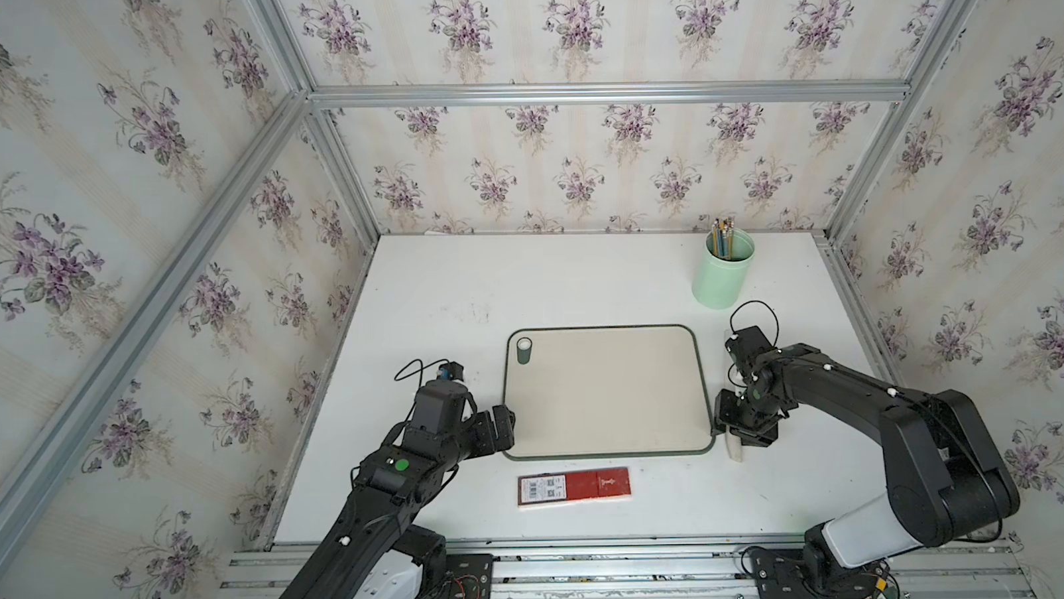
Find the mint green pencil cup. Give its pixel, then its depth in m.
(720, 278), 1.028 m
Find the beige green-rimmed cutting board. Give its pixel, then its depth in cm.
(598, 391), 94.5 cm
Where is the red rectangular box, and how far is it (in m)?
(590, 484), 0.826 m
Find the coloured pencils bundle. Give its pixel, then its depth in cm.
(722, 231), 99.4 cm
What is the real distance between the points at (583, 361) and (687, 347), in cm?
22.0
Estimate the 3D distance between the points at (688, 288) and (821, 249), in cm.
38.3
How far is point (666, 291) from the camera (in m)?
1.11
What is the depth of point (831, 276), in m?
1.16
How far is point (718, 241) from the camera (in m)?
1.01
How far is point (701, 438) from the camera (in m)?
0.89
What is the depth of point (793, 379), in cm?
64.0
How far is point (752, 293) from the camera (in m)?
1.12
